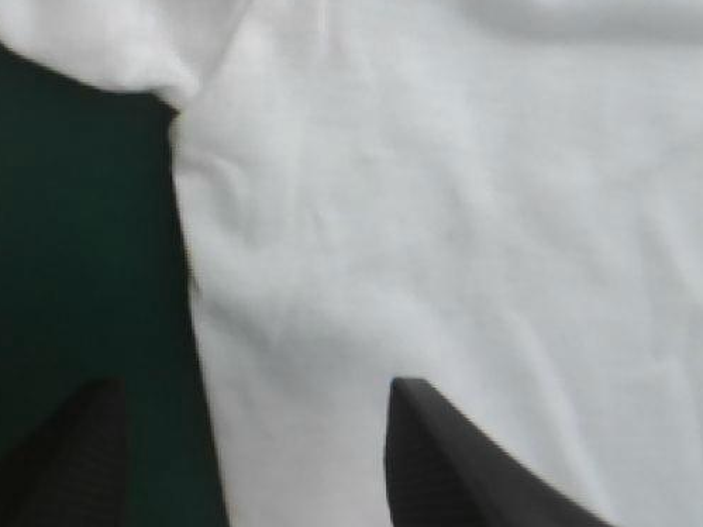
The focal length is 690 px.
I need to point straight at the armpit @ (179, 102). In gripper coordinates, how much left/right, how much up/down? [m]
left by 0.015 and up by 0.051

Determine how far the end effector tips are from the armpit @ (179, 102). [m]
0.061

